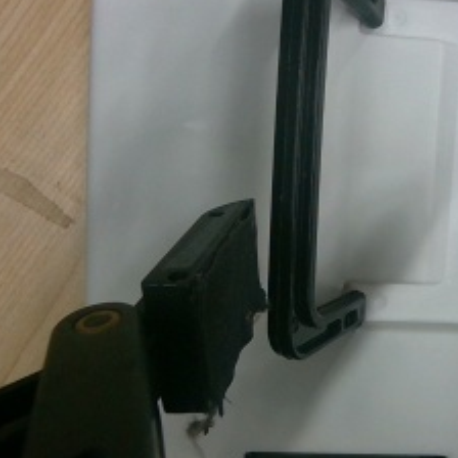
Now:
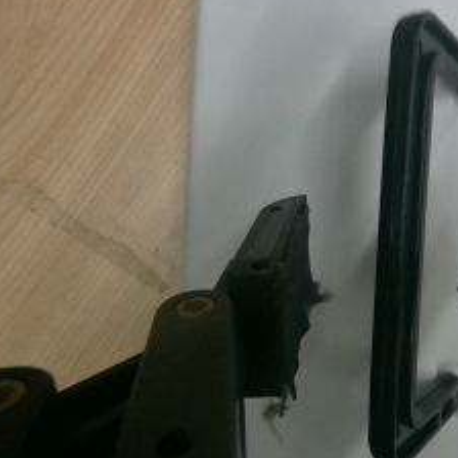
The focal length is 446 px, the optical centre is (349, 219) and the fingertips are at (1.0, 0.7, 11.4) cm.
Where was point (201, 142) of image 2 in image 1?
[102, 88]
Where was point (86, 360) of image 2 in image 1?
out of view
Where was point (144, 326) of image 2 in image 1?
[47, 263]
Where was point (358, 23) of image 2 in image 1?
out of view
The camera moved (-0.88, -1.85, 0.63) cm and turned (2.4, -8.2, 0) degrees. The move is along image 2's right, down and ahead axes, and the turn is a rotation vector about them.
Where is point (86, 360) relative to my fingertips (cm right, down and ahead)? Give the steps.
Same point in image 1: out of view, so can't triangulate
Depth ≈ 17.8 cm
Right of the camera = (x − centre x) × depth / focal length = (86 − 349) × 17.8 / 446 = -10.5 cm
Down from the camera = (y − centre y) × depth / focal length = (360 − 219) × 17.8 / 446 = 5.6 cm
From the fingertips = (right, down, depth) − fingertips = (-10.5, 5.6, 17.8) − (1.0, 0.7, 11.4) = (-11.5, 4.9, 6.4) cm
Is that point where the fingertips would close? no
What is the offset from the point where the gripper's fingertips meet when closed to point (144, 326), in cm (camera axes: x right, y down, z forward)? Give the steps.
Same point in image 1: (47, 263)
Lens distortion: small
Corrected for the turn = (47, 263) rotated by (-2.4, 8.2, 0) degrees = (131, 278)
Shift in y = 278 − 326 = -48 px
Pixels from centre = 278 − 219 = 59 px
Depth = (focal length × move down − pixels from centre × move ahead) / shift = (446 × (-1.85) − 59 × 0.63) / (-48) = (-825.1 − 37.17) / (-48) = -862.27 / (-48) = 18.0 cm
Right of the camera ≈ -8.4 cm
Down from the camera ≈ 4.4 cm
From the fingertips = (right, down, depth) − fingertips = (-8.4, 4.4, 18.0) − (1.0, 0.7, 11.4) = (-9.4, 3.7, 6.6) cm
Is that point where the fingertips would close? no
